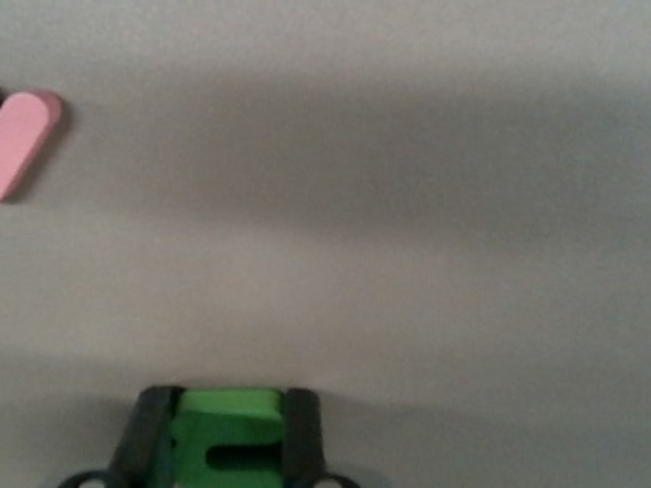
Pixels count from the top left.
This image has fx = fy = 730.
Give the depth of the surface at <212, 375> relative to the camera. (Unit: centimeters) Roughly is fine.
Somewhere near 16 centimetres.

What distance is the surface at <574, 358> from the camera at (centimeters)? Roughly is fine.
Somewhere near 16 centimetres.

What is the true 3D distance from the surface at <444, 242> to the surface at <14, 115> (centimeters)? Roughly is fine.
Looks like 9 centimetres.

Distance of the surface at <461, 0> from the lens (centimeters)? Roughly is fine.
Estimated at 13 centimetres.

